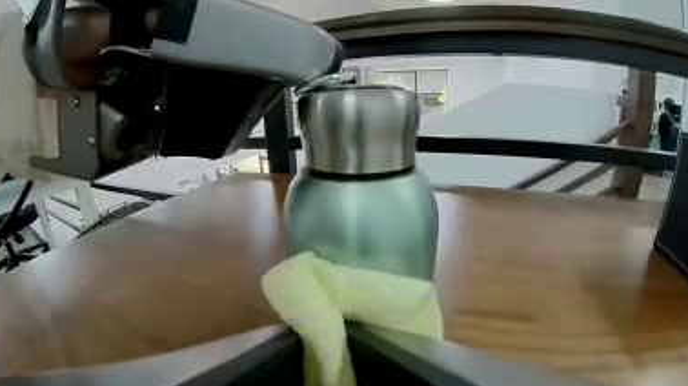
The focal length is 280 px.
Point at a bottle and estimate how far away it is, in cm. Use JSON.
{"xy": [361, 204], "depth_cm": 10.6}
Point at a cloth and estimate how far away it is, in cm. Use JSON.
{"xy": [313, 292], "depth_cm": 9.0}
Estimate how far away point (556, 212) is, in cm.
29.3
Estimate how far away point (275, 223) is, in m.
0.358
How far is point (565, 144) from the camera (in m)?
0.406
